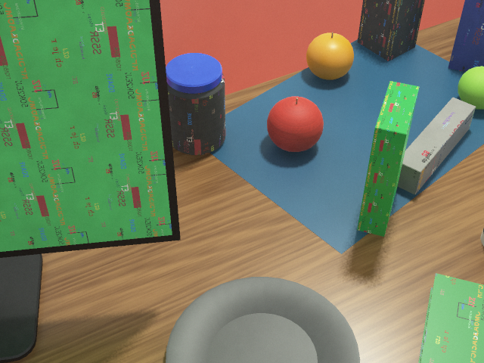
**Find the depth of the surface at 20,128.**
68.8 cm

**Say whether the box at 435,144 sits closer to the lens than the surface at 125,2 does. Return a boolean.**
false

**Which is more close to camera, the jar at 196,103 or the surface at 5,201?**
the surface at 5,201

